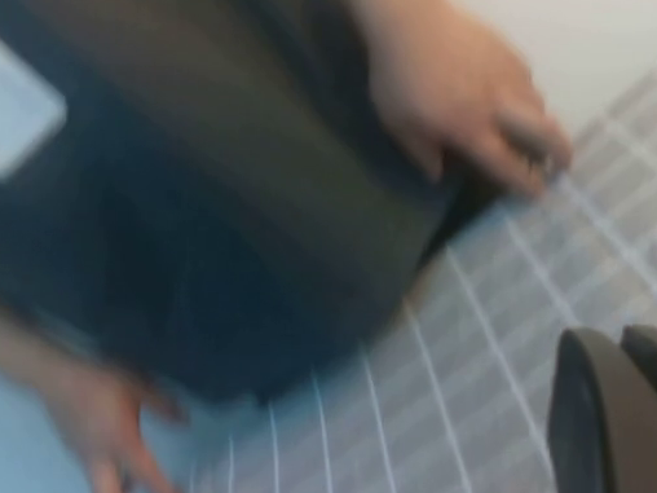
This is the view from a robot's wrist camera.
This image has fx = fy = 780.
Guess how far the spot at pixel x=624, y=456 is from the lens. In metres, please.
0.075 metres.

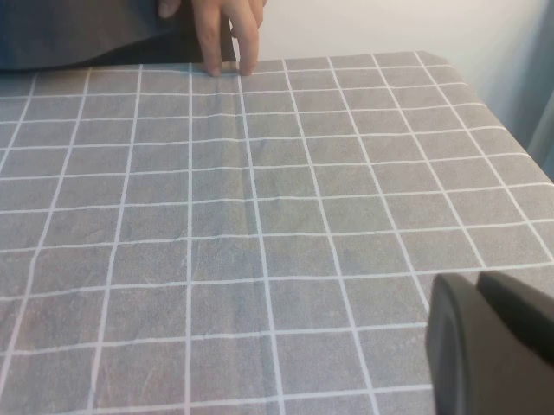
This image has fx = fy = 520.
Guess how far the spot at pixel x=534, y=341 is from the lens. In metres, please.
0.081 metres.

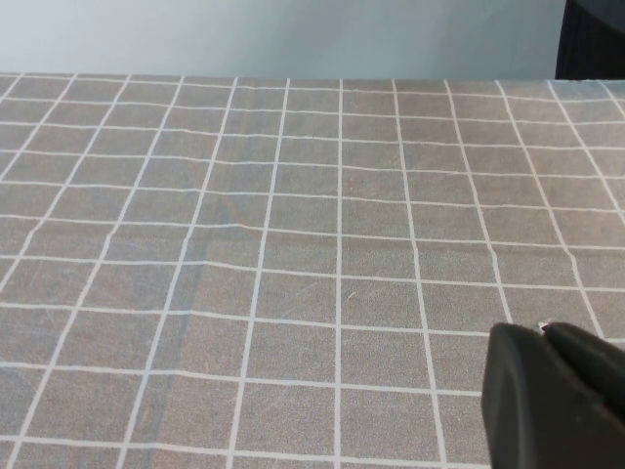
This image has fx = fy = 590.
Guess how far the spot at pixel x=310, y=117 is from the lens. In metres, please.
0.585 metres.

